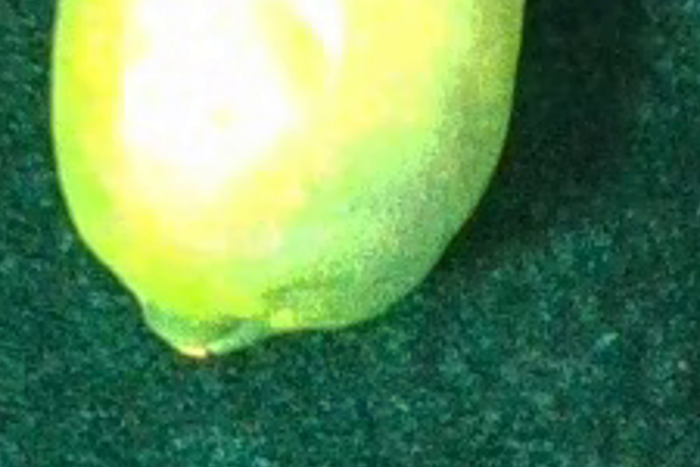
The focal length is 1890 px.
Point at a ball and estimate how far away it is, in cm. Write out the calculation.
Location: (287, 23)
Opposite edges: (54, 31), (521, 31)
Size in the image = 521 − 54 = 467 px
True size ≈ 6.1 cm
Distance from the camera = focal length × true size ÷ size in the image = 1890 × 6.1 ÷ 467 = 24.7 cm
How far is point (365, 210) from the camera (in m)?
0.238
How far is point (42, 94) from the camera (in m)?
0.294
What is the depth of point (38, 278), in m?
0.301
